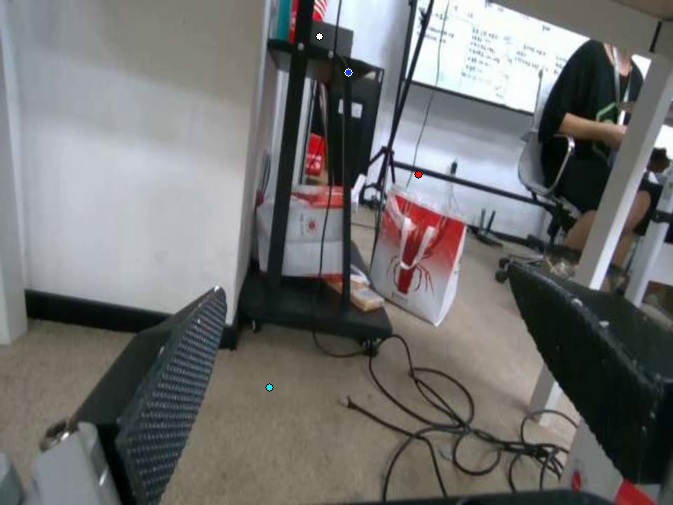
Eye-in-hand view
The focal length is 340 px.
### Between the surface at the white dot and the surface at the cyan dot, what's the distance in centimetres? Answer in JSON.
{"value_cm": 64.0}

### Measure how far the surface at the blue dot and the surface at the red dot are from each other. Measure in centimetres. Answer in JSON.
{"value_cm": 215.7}

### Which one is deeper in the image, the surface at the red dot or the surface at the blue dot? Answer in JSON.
{"value": "surface at the red dot"}

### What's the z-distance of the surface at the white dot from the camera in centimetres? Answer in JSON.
{"value_cm": 83.3}

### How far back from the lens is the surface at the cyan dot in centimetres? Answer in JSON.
{"value_cm": 76.1}

